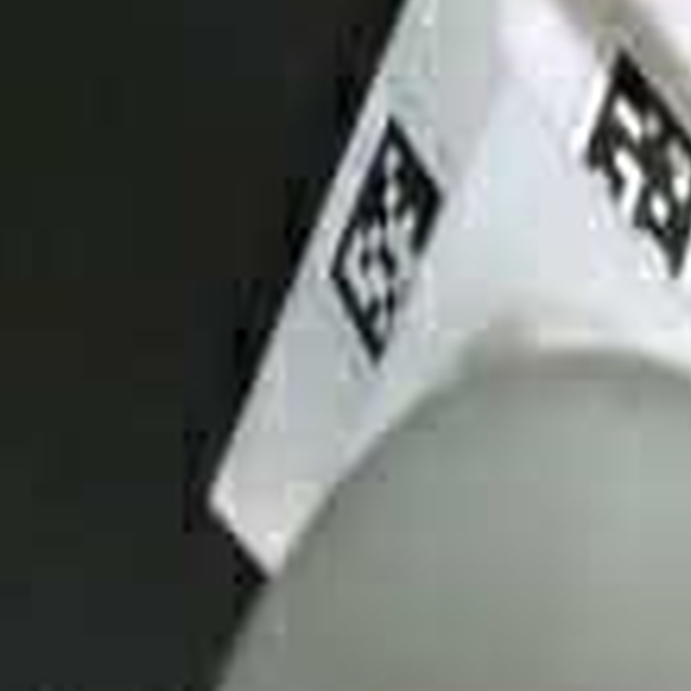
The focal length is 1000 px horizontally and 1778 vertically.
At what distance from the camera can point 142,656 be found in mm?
208

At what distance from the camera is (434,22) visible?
173mm

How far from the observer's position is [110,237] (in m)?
0.198

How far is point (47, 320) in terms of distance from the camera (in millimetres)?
202

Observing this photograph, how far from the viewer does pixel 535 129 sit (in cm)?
12.3

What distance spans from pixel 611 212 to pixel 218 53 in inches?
3.57

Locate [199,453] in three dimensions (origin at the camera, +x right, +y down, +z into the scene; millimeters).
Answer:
(-28, 12, 201)

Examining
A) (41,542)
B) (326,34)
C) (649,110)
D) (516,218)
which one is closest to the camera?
(516,218)

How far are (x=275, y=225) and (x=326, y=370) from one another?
0.075 ft

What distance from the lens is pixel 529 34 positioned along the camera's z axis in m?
0.169

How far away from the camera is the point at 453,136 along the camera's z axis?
0.171m

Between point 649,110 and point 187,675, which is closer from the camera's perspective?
point 649,110

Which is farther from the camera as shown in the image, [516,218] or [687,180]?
[687,180]

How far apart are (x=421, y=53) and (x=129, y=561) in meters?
0.082

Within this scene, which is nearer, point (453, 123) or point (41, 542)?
point (453, 123)

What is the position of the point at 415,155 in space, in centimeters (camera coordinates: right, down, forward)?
(1.2, -1.9, 17.4)

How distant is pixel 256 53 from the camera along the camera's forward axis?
0.190m

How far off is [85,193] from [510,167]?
0.101m

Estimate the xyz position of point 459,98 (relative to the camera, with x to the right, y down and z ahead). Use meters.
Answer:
(0.020, -0.024, 0.171)

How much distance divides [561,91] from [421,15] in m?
0.025

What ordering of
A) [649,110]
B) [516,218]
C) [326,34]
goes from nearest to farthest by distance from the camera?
[516,218]
[649,110]
[326,34]

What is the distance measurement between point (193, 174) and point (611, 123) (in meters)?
0.079

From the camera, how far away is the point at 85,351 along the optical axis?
7.95 inches
